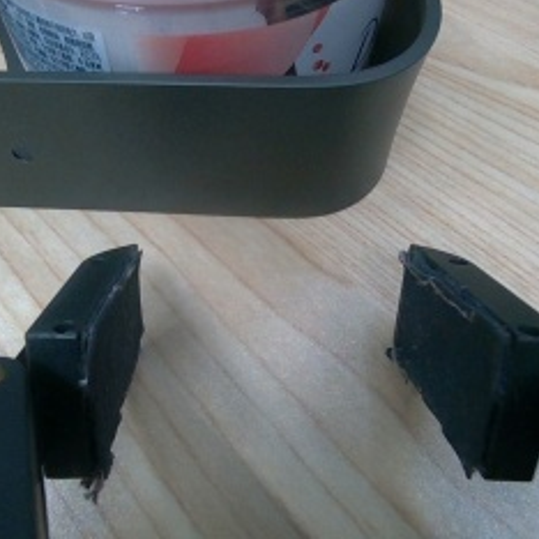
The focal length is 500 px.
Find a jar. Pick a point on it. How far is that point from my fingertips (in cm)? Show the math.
Where the fingertips would meet: pixel (259, 291), depth ≈ 11.2 cm
Jar: pixel (107, 28), depth ≈ 8.8 cm
Ahead = object depth - fingertip depth = 8.8 - 11.2 = -2.4 cm
Right of the fingertips ≈ -2.9 cm
Down from the fingertips ≈ -4.7 cm
Straight-line distance = sqrt(ahead^2 + right^2 + down^2) = sqrt((-2.4)^2 + (-2.9)^2 + (-4.7)^2) = 6.0 cm
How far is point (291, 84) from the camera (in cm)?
9.0
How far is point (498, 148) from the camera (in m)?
0.135
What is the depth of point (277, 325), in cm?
11.1
